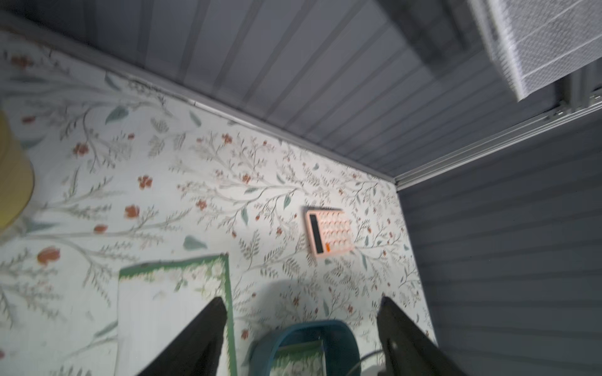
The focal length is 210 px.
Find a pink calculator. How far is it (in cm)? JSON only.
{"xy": [329, 223], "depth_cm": 45.0}
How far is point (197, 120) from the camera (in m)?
0.352
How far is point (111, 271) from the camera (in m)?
0.228
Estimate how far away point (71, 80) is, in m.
0.261
